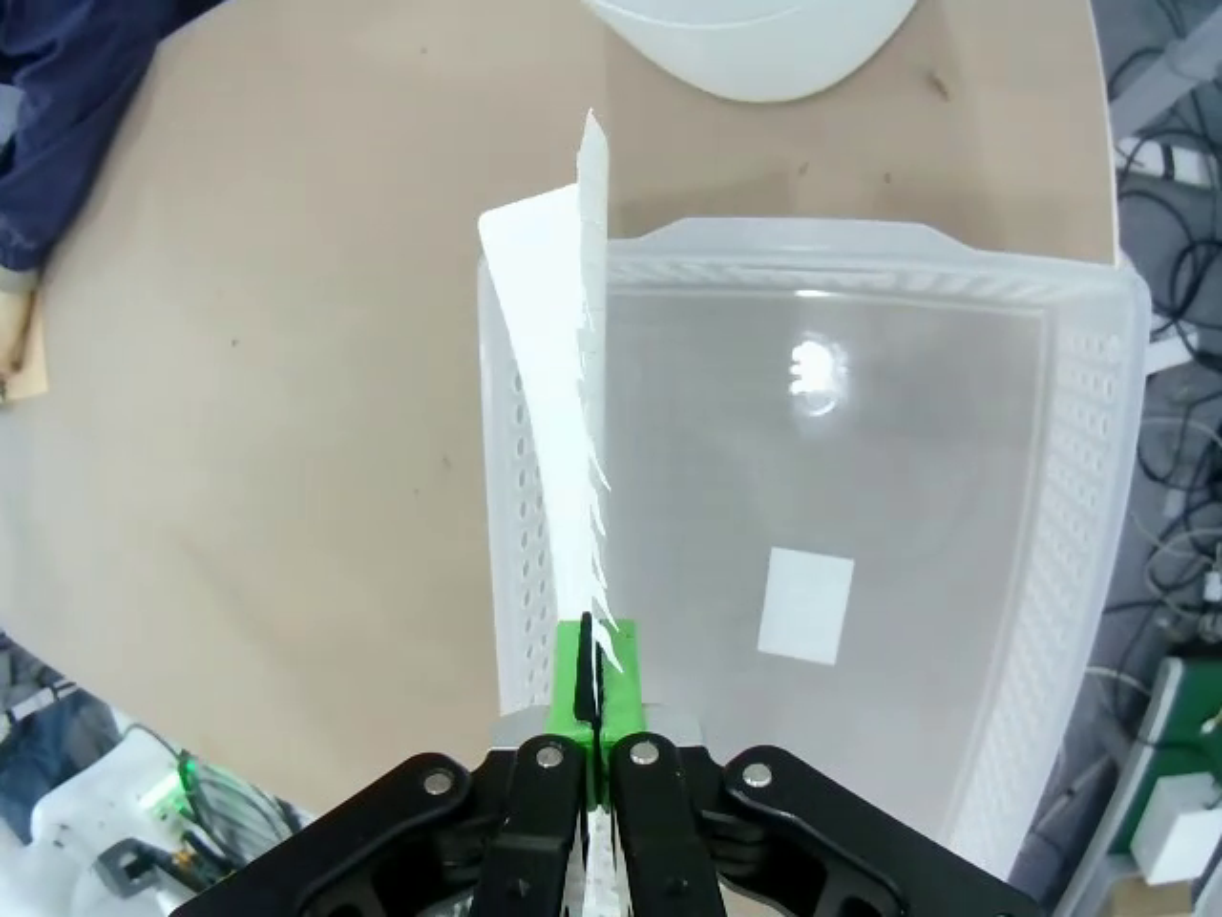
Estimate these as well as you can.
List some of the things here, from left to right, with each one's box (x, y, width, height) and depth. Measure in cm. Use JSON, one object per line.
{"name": "white plastic container", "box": [479, 220, 670, 655], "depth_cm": 26.5}
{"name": "white plastic container", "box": [584, 0, 331, 101], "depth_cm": 21.8}
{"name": "white square paper", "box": [758, 548, 95, 117], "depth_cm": 28.5}

